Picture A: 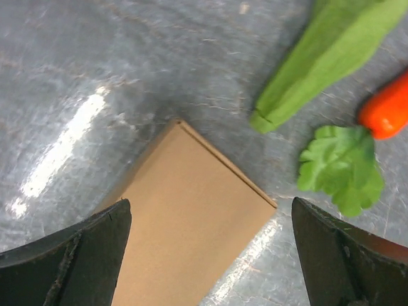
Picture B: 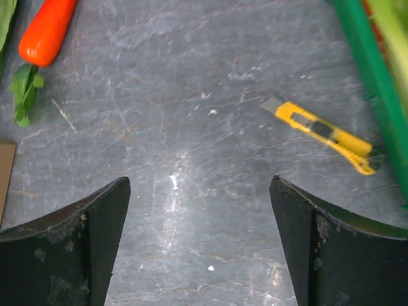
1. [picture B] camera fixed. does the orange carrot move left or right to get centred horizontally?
Right.
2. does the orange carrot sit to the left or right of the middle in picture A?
Right.
